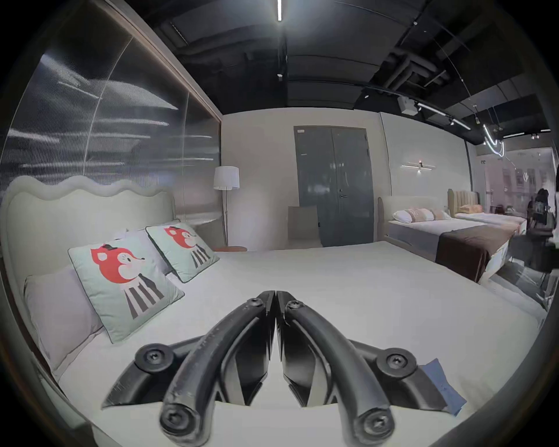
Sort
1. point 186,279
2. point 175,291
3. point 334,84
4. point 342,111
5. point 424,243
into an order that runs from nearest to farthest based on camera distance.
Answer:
point 175,291, point 186,279, point 424,243, point 334,84, point 342,111

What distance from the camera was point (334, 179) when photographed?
9.214 ft

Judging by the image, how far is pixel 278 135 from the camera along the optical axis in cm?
272.8

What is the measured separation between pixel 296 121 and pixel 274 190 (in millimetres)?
1383

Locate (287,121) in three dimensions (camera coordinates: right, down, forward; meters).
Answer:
(0.131, -1.882, 2.691)

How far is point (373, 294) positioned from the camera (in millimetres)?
566

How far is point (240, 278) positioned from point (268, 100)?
3214 mm

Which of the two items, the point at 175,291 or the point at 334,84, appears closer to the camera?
the point at 175,291

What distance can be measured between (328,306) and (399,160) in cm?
350.7

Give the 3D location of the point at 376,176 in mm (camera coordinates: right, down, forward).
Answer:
(1858, -904, 2777)

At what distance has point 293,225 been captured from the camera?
6.682 ft

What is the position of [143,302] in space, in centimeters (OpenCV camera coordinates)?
(-49.7, 28.9, 42.0)

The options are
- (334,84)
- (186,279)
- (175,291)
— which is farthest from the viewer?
(334,84)

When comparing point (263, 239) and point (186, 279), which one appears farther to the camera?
point (263, 239)

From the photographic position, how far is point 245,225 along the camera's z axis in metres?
2.88

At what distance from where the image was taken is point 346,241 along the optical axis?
9.689 feet

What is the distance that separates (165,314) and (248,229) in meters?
2.42

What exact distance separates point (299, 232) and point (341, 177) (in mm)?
1517

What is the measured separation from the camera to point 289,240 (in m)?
2.02

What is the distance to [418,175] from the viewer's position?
2687mm

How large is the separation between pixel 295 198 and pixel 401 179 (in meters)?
2.27

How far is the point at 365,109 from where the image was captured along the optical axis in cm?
260.9

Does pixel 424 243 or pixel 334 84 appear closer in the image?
pixel 424 243
